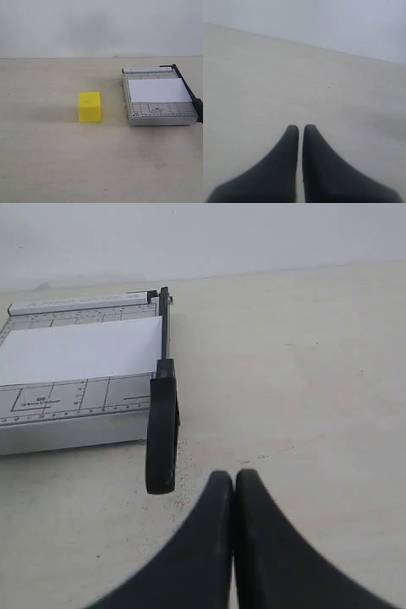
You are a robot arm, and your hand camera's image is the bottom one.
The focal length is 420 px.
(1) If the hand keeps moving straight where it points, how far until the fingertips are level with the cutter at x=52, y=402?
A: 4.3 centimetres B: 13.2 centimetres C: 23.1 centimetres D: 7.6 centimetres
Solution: C
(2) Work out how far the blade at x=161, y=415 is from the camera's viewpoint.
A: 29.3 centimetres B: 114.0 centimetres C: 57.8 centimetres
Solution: A
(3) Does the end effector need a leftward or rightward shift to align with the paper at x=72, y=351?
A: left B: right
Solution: A
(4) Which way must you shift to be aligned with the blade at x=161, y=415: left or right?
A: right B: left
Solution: B
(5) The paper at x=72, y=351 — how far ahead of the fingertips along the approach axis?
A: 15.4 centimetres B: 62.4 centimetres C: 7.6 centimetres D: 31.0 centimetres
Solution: D
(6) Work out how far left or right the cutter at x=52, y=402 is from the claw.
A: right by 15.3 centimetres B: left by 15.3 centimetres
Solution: B
